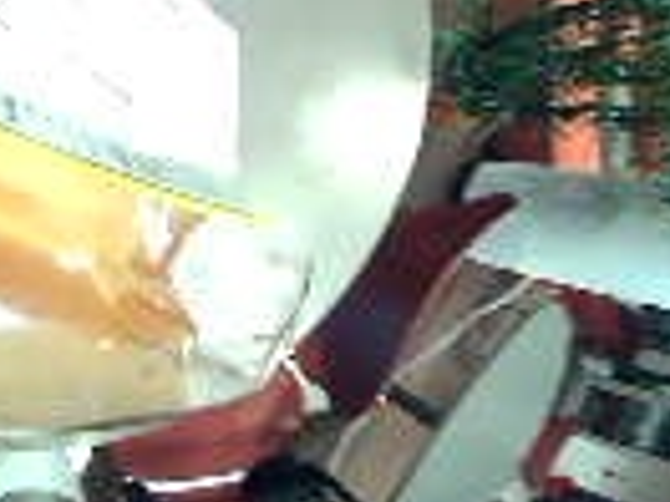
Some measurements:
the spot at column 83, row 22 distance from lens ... 19.8 centimetres
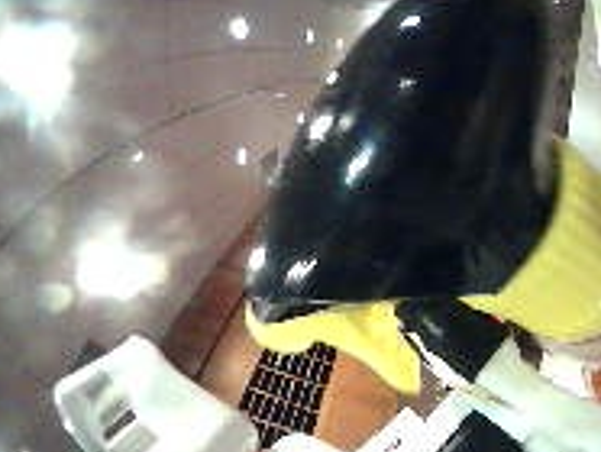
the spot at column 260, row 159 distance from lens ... 394.9 centimetres
